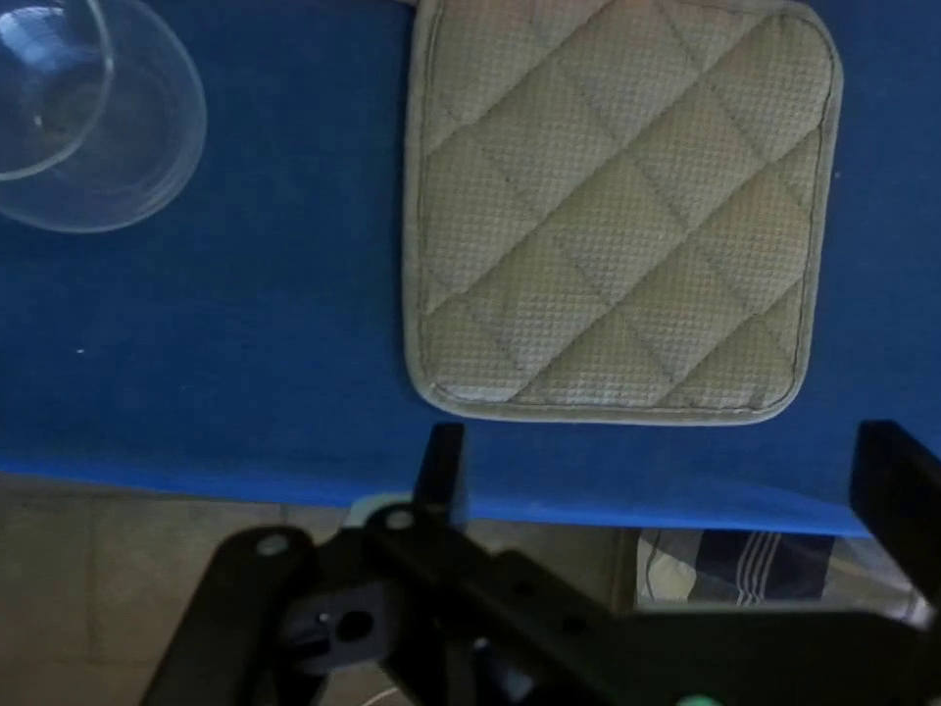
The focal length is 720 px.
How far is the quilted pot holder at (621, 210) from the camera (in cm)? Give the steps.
Real size ≈ 20.9 cm
Opposite edges: (403, 204), (825, 215)
Size in pixels = √((825 - 403)² + (215 - 204)²) = 422 px
Depth = focal length · real size / size in pixels = 720 · 20.9 / 422 = 35.7 cm
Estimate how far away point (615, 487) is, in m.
0.370
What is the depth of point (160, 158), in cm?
30.0
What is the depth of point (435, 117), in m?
0.318
